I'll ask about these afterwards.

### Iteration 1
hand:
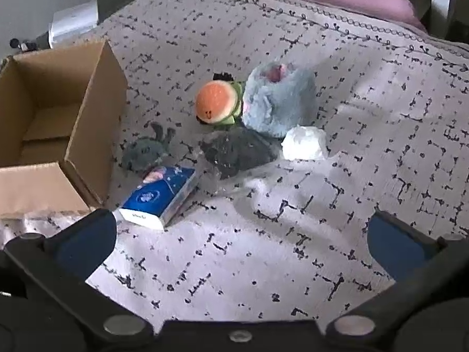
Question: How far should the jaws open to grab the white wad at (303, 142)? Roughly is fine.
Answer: 0.05 m


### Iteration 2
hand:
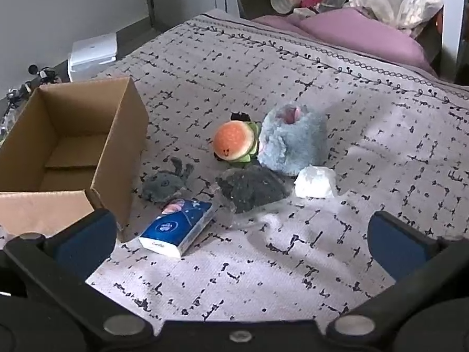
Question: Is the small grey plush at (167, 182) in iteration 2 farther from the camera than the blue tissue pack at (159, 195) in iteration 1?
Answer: yes

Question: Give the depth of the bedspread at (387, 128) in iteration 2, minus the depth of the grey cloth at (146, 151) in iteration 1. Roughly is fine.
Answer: 0.08 m

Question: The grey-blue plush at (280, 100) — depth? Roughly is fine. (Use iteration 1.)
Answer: 0.42 m

